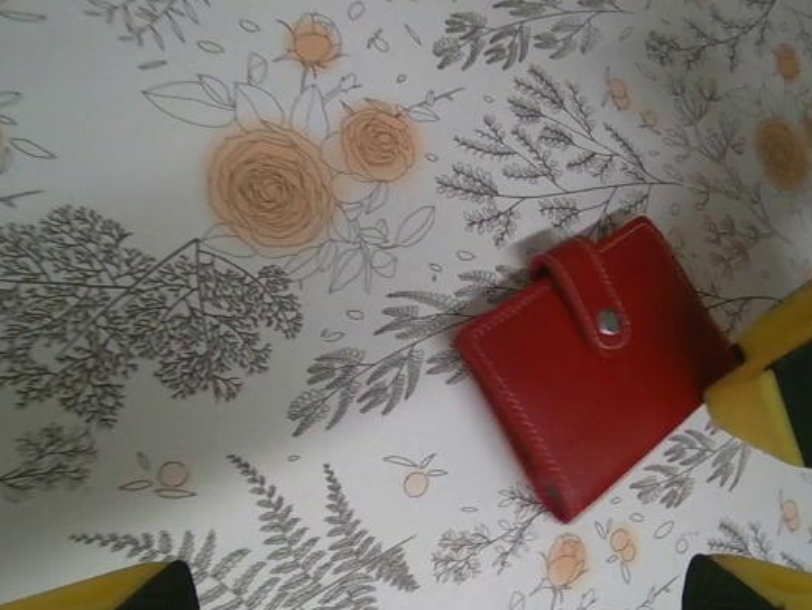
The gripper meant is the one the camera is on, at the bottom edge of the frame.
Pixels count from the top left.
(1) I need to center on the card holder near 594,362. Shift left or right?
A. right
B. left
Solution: A
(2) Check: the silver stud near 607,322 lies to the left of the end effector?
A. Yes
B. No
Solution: B
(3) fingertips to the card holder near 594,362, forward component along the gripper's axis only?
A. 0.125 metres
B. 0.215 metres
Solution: A
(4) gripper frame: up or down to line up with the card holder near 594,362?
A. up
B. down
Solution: B
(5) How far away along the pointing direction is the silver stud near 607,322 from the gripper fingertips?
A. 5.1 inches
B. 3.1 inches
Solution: A
